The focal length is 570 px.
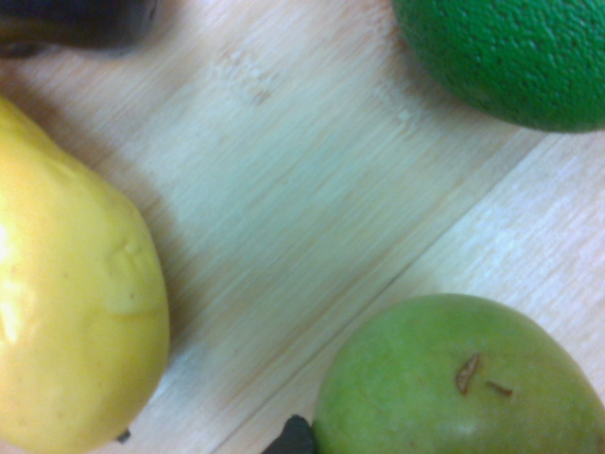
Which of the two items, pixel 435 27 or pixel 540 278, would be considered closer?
pixel 435 27

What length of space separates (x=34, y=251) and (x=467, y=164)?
0.380 ft

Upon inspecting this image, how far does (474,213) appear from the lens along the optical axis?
16.8cm

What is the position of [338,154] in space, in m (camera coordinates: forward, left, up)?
(0.163, -0.010, 0.021)

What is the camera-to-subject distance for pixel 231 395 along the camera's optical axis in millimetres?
171

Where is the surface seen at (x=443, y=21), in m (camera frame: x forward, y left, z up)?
(0.120, -0.029, 0.043)

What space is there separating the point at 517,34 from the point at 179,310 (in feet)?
0.371

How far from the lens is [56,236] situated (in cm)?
12.0

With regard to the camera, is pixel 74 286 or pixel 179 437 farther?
pixel 179 437

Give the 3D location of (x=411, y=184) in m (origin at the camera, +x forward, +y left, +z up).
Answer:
(0.166, -0.032, 0.012)

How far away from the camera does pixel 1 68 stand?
0.154m

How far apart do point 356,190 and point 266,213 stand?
0.088 feet

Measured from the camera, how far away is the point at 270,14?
0.157m

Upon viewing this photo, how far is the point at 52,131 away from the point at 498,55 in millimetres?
115

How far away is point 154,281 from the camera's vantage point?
0.139m

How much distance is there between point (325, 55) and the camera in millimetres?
160

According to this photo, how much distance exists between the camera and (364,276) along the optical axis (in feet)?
0.551

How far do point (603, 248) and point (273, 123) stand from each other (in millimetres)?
104

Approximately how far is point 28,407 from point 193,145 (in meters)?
0.077

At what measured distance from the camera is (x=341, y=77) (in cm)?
16.1

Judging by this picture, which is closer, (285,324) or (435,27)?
(435,27)
